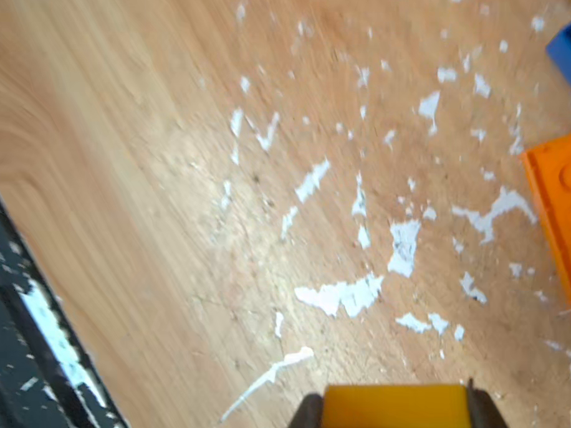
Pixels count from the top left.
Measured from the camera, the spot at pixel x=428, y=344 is 0.175 m away.
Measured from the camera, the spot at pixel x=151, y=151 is 0.212 m away.
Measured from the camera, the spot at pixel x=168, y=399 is 0.215 m away.
